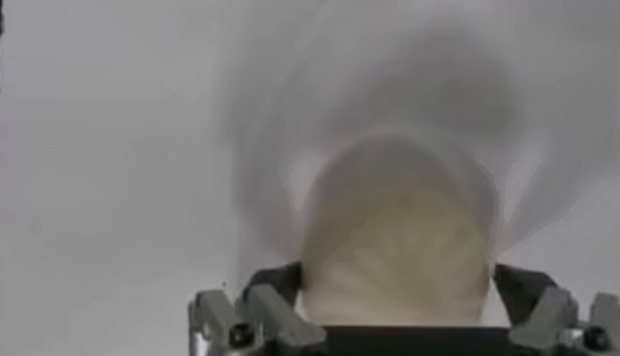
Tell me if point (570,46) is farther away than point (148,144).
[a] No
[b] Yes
a
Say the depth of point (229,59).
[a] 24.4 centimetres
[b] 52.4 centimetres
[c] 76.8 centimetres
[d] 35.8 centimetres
a
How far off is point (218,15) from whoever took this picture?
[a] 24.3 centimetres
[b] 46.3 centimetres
a
